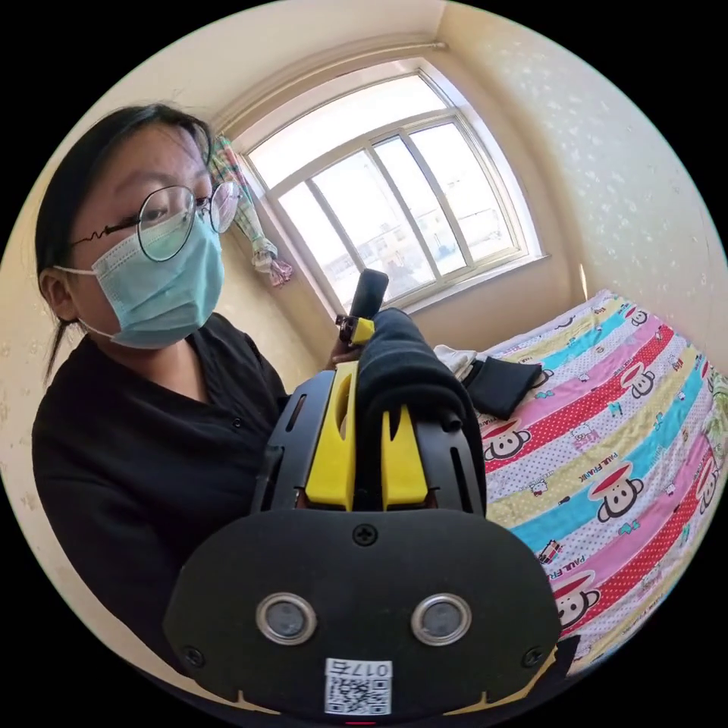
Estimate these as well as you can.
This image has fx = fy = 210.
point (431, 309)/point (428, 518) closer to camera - Point (428, 518).
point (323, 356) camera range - 133.5 centimetres.
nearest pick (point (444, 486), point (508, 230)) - Point (444, 486).
